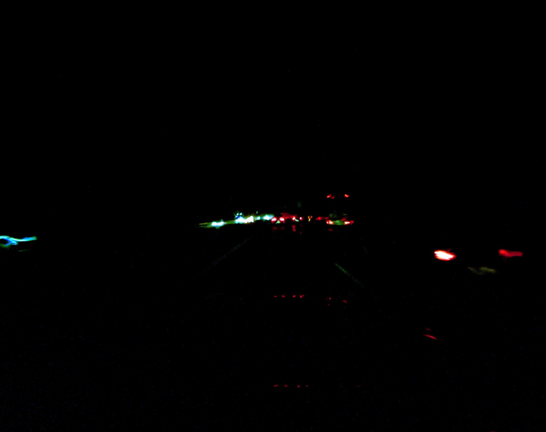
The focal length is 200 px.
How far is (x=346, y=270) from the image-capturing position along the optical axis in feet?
18.6

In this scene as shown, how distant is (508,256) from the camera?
286 centimetres

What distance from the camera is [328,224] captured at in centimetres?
2508

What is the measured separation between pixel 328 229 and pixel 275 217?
330 inches

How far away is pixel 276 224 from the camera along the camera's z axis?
29.9 meters

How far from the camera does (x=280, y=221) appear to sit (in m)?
29.8

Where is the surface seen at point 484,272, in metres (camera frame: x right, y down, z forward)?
(2.97, 0.81, 2.92)

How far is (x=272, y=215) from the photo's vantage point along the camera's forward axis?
99.0 feet

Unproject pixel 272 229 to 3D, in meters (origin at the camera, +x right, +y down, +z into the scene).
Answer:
(-0.61, 2.13, 29.81)

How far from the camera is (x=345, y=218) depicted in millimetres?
24988

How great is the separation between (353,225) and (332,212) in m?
2.98

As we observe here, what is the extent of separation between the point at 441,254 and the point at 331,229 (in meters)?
21.6

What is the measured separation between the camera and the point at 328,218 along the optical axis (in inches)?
992

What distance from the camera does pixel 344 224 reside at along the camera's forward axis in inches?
984

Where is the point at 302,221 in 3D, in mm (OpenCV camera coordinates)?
(4977, 1355, 39549)
